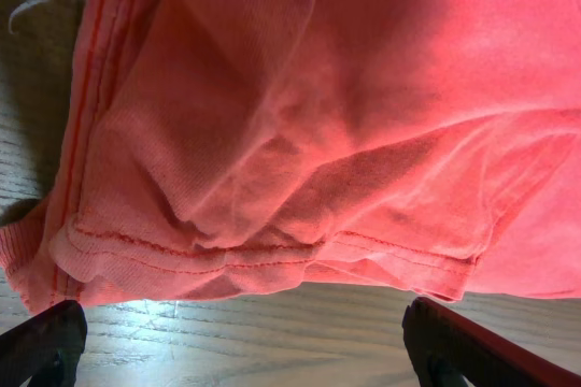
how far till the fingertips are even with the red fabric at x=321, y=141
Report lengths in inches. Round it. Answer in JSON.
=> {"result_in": 2}
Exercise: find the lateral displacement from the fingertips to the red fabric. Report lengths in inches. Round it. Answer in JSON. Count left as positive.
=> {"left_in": -1}
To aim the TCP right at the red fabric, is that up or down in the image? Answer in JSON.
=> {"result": "up"}
